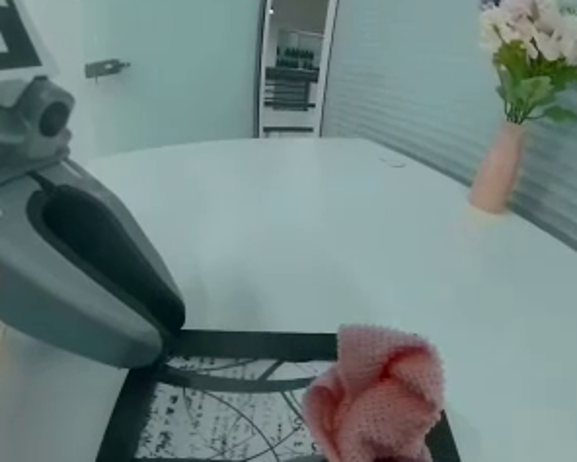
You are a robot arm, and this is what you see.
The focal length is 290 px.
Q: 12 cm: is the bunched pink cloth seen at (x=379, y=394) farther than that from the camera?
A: no
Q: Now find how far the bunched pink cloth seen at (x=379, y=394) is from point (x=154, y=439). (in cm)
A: 9.9
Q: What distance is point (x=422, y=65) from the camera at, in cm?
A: 56.6
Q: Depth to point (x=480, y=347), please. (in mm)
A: 153
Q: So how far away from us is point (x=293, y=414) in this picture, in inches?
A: 4.5
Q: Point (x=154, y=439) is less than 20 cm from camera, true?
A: yes
